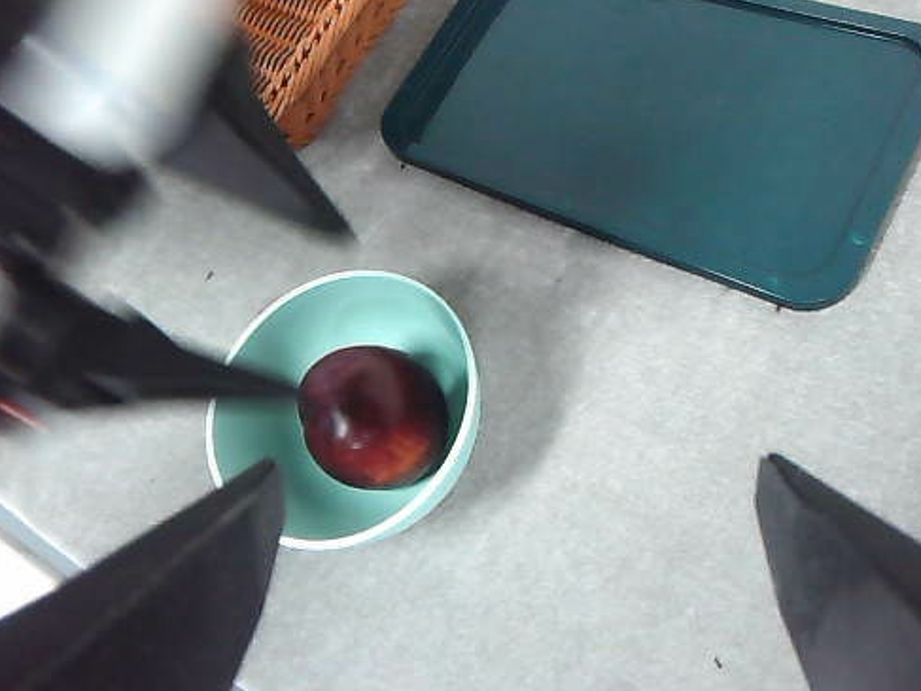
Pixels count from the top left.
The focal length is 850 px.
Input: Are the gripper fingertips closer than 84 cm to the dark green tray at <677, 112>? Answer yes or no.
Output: Yes.
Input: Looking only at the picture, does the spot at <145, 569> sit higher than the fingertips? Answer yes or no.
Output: No.
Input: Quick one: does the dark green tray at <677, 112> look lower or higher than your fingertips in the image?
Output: Higher.
